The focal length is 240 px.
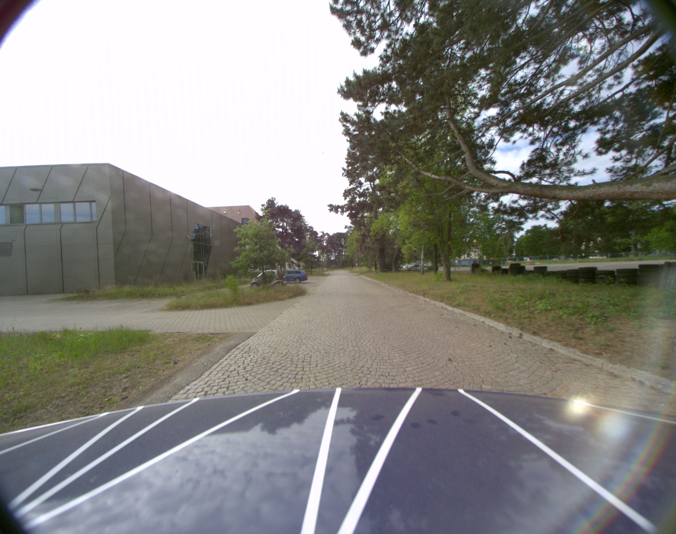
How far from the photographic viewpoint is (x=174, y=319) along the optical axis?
8562 millimetres

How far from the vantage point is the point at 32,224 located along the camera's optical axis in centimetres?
1842

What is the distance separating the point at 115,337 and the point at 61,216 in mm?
21774

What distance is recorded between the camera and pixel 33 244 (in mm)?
18300

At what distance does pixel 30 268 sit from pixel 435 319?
29.0 m

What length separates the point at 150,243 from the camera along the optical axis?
22.0 m

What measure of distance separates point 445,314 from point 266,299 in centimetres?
817

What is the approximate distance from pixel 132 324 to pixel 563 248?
17262mm

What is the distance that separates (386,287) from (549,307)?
11.6m

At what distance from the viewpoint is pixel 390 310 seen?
341 inches

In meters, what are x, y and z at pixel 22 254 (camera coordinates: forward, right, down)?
(18.38, -24.53, -1.19)

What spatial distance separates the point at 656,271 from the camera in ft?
30.4

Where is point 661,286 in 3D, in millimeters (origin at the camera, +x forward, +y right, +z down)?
(8765, 11895, 604)

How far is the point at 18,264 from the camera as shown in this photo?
60.2 ft

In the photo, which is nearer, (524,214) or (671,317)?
(671,317)

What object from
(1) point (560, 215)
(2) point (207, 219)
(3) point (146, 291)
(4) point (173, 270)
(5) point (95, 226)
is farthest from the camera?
(2) point (207, 219)

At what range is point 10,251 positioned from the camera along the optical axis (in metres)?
18.3

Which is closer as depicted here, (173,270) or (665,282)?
(665,282)

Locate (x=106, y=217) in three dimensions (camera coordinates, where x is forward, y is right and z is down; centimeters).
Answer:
(1833, -1800, -402)

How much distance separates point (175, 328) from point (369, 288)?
491 inches

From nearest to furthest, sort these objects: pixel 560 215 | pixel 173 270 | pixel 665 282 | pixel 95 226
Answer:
1. pixel 665 282
2. pixel 560 215
3. pixel 95 226
4. pixel 173 270

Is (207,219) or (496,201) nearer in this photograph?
(496,201)

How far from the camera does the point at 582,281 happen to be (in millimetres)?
11508
